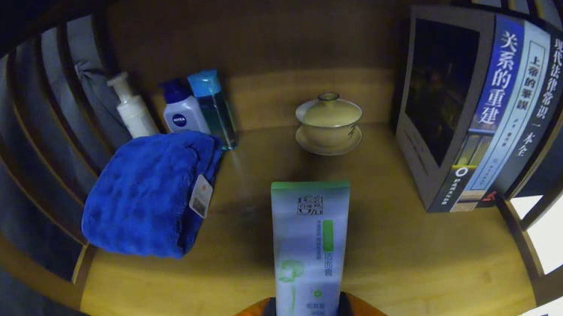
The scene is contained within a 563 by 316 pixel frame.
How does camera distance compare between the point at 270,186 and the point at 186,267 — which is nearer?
the point at 186,267

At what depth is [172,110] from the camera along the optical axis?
342 millimetres

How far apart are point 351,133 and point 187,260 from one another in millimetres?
270

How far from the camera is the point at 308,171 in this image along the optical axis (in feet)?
1.072

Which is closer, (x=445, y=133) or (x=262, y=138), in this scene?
(x=445, y=133)

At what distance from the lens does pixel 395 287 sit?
0.175 m

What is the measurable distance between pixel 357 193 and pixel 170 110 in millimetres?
299

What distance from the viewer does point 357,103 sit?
0.383 m

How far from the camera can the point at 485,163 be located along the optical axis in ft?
0.574

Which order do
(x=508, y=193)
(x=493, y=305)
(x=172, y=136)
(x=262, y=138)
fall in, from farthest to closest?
1. (x=262, y=138)
2. (x=172, y=136)
3. (x=508, y=193)
4. (x=493, y=305)

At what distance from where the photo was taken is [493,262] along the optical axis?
0.162 m

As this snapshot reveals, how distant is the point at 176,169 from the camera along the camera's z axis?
27.5 cm

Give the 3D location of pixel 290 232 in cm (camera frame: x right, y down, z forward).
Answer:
(0.4, 4.3, 11.9)

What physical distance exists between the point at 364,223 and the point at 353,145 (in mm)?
137

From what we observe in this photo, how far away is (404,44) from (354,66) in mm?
89

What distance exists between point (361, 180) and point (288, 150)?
0.126m

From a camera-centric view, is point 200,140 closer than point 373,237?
No

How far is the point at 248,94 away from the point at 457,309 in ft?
1.400

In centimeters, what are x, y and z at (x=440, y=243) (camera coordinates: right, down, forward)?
(16.6, 9.6, 20.0)

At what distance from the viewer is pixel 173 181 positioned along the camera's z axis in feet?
0.861

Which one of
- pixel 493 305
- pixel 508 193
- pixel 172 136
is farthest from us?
pixel 172 136

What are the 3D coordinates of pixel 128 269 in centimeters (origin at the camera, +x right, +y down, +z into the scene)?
(-19.6, 14.2, 22.9)

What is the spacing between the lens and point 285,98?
1.277ft
